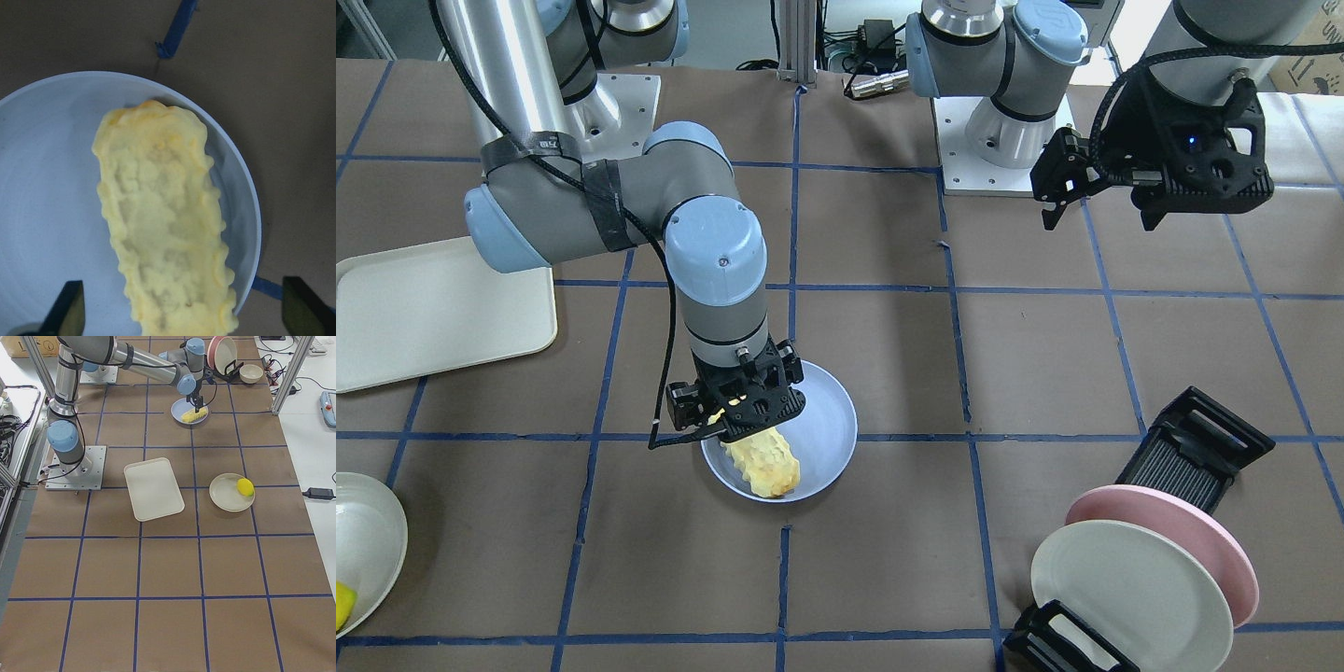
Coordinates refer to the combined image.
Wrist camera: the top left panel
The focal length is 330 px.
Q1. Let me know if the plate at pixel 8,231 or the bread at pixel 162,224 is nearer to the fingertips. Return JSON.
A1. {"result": "bread"}

